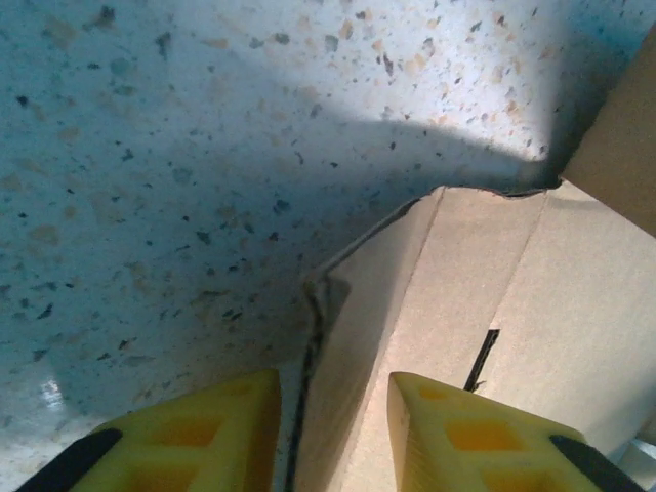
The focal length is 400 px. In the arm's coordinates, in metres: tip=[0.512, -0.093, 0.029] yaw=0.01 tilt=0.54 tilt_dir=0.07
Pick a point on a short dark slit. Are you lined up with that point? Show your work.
Short dark slit: at (482, 359)
Going straight down, the gripper lands at: (316, 370)
Gap right in the picture ~ 0.073 m
Gap up in the picture ~ -0.033 m, ignoring height (the point only appears above the landing spot because of the viewpoint)
Picture right, in the arm's axes = (cos(yaw), sin(yaw)) = (cos(0.01), sin(0.01)) = (1.000, 0.010)
Picture up, in the arm's axes = (-sin(yaw), cos(yaw)) = (-0.010, 1.000)
Move = gap right * picture right + gap up * picture up = 0.073 * (1.000, 0.010) + (-0.033) * (-0.010, 1.000) = (0.073, -0.032) m
Target = tip + move = (0.512, -0.093) + (0.073, -0.032) = (0.585, -0.125) m
Distance to move = sqrt(0.073**2 + (-0.032)**2) = 0.080 m
Lined up (within 0.02 m)? 0.080 >= 0.02, so no
